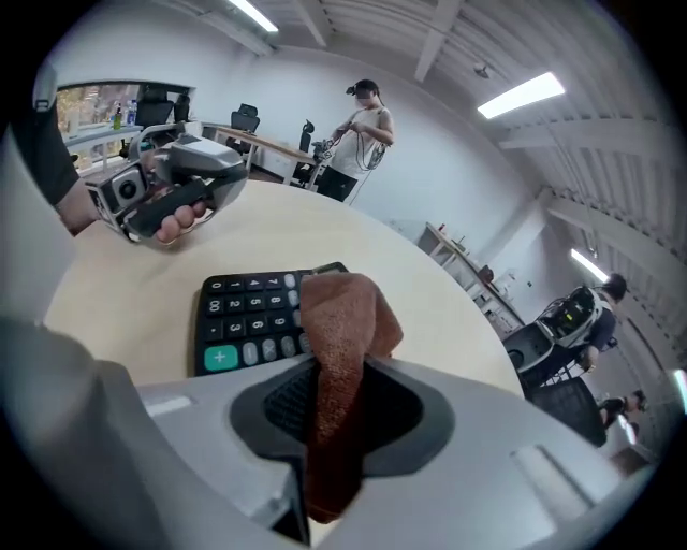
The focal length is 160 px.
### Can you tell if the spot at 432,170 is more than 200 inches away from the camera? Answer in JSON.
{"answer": false}

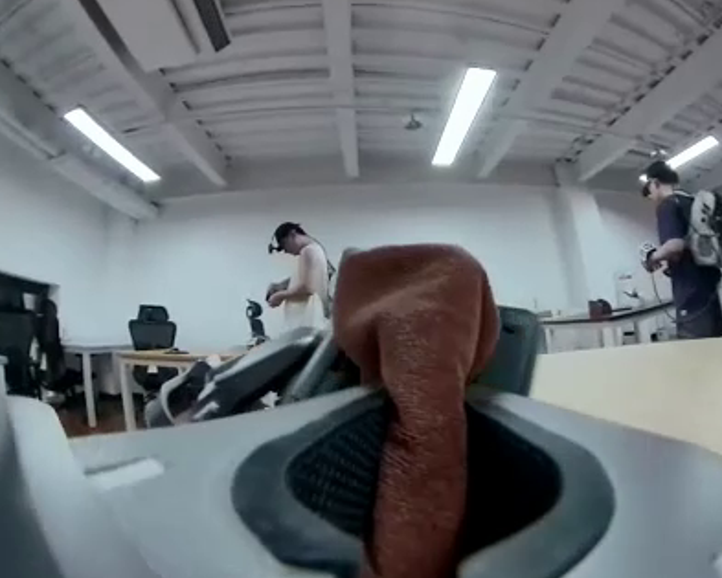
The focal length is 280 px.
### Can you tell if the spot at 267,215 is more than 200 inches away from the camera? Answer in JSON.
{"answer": false}

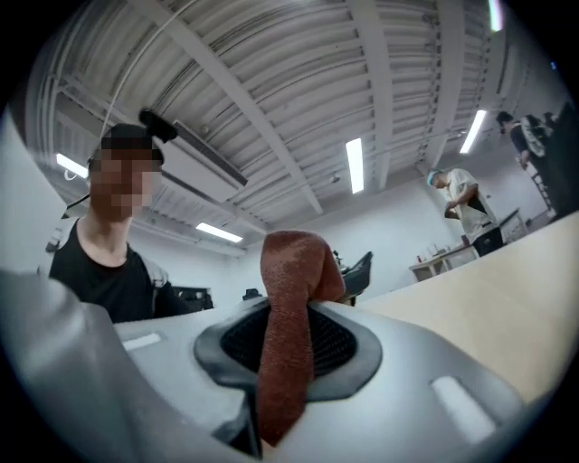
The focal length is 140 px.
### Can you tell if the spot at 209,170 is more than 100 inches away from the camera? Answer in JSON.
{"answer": false}

